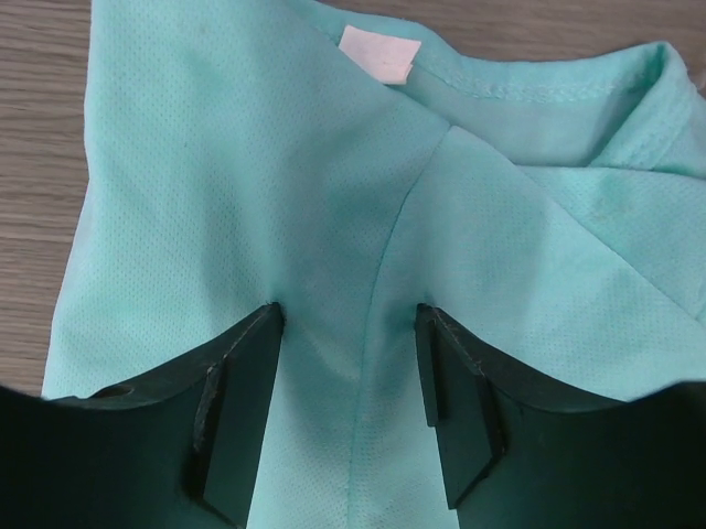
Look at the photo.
1. What is the true length of the small pale tag located at x=386, y=55, not its size in pixels (inches)?
about 1 inch
2. What distance is the teal cloth from the camera at (inches)?
about 6 inches
